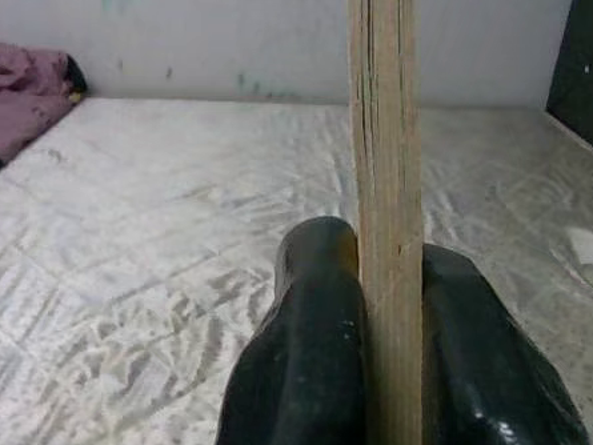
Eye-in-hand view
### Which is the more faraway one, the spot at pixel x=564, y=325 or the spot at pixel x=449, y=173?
The spot at pixel x=449, y=173 is deeper.

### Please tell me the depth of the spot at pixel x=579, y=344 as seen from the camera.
Maybe 0.685 metres.

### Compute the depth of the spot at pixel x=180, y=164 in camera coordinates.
1.120 metres or so.

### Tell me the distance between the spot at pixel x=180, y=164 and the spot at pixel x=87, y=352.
Somewhere around 0.534 metres.

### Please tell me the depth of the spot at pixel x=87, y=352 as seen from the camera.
The spot at pixel x=87, y=352 sits about 0.661 metres away.

